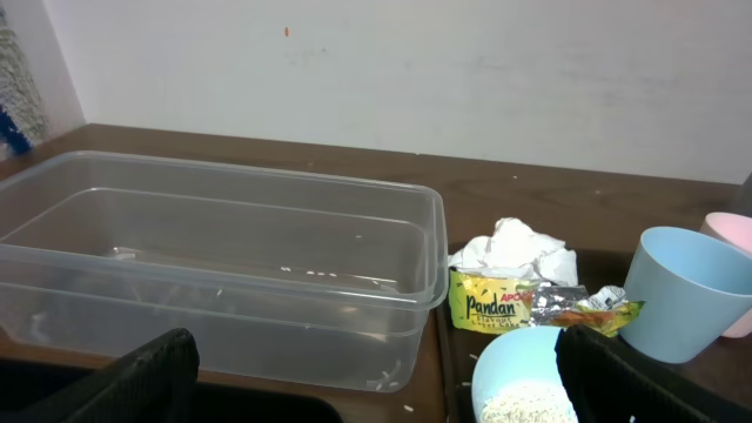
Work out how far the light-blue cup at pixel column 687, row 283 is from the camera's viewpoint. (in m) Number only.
0.242

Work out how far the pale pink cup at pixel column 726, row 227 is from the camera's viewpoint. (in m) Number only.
0.316

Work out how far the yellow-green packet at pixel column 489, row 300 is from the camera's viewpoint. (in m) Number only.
0.322

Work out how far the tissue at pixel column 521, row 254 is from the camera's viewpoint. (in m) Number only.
0.353

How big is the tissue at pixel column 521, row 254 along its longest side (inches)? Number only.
4.1

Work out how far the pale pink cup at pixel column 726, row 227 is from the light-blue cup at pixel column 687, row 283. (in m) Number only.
0.123

